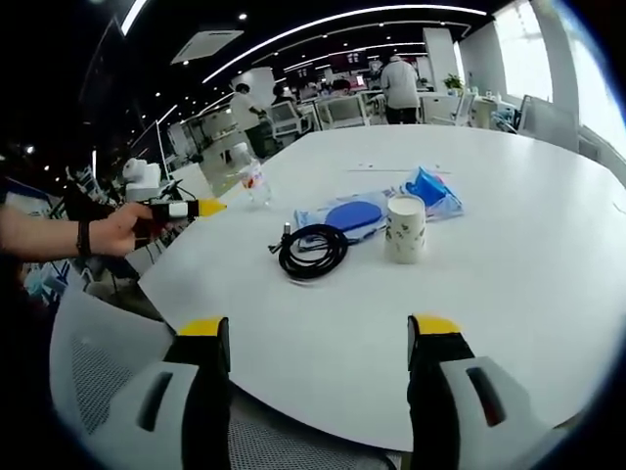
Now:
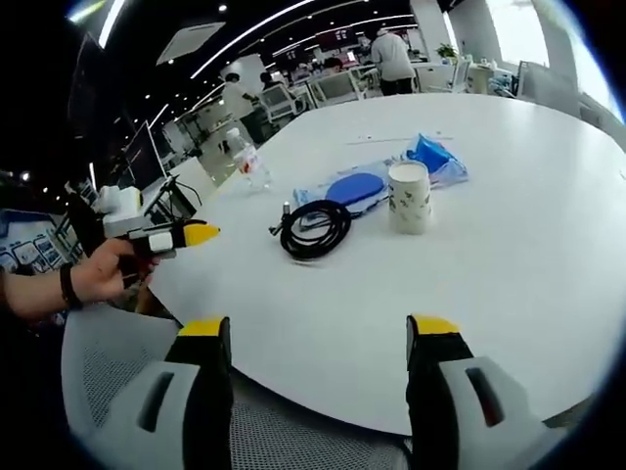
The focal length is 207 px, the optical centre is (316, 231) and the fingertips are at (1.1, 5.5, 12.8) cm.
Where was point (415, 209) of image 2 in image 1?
[410, 240]
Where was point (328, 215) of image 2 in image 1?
[326, 239]
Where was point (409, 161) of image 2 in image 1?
[407, 194]
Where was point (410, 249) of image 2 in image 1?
[404, 277]
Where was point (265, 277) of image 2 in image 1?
[262, 293]
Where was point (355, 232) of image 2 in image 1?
[351, 258]
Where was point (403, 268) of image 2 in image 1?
[395, 295]
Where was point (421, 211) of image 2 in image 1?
[415, 242]
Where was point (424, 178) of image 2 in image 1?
[421, 212]
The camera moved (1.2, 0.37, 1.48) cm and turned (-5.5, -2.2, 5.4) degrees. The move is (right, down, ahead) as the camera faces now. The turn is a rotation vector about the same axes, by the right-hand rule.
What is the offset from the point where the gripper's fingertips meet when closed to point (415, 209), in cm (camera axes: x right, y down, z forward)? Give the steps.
In image 1: (410, 240)
Lens distortion: small
Corrected for the turn = (410, 240) rotated by (5.5, 2.2, -5.4) degrees = (420, 211)
Disparity in x = 420 − 415 = 5 px, too small to triangulate
Depth by eye ≈ 24.0 cm
Right of the camera ≈ 12.5 cm
Down from the camera ≈ -2.8 cm
From the fingertips = (right, down, depth) − fingertips = (12.5, -2.8, 24.0) − (1.1, 5.5, 12.8) = (11.4, -8.3, 11.2) cm
Would the fingertips close on that exact spot? no
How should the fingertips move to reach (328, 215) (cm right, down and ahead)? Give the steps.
In image 1: (326, 239)
Lens distortion: small
Corrected for the turn = (326, 239) rotated by (5.5, 2.2, -5.4) degrees = (334, 218)
Disparity in x = 334 − 328 = 6 px, too small to triangulate
Depth by eye ≈ 33.2 cm
Right of the camera = (x − centre x) × depth / focal length = (328 − 316) × 33.2 / 207 = 1.9 cm
Down from the camera = (y − centre y) × depth / focal length = (215 − 231) × 33.2 / 207 = -2.6 cm
From the fingertips = (right, down, depth) − fingertips = (1.9, -2.6, 33.2) − (1.1, 5.5, 12.8) = (0.8, -8.1, 20.4) cm
Would the fingertips close on that exact spot? no
